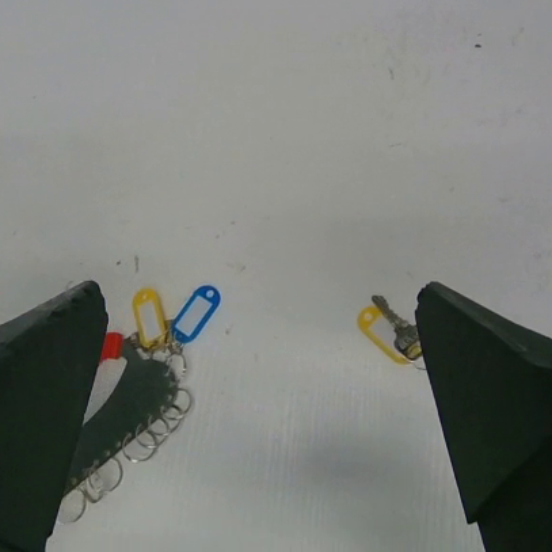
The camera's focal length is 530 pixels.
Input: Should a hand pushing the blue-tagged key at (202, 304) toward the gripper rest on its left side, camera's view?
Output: Yes.
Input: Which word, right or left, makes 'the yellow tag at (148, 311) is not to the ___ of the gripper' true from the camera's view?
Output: Right.
